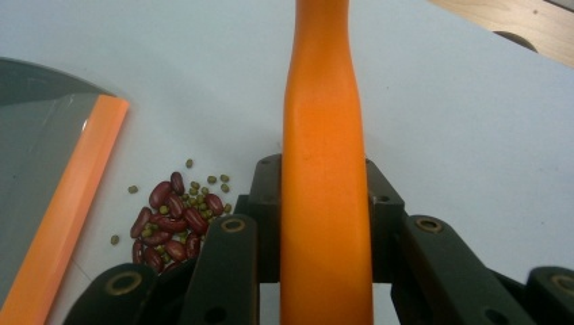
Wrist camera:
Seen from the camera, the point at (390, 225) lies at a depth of 3 inches.
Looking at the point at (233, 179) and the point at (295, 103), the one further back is the point at (233, 179).
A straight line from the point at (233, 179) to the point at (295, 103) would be 4 inches long.
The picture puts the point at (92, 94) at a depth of 8 inches.
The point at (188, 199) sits 6 inches from the camera.
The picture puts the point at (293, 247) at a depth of 3 inches.
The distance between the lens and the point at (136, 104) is 8 inches.
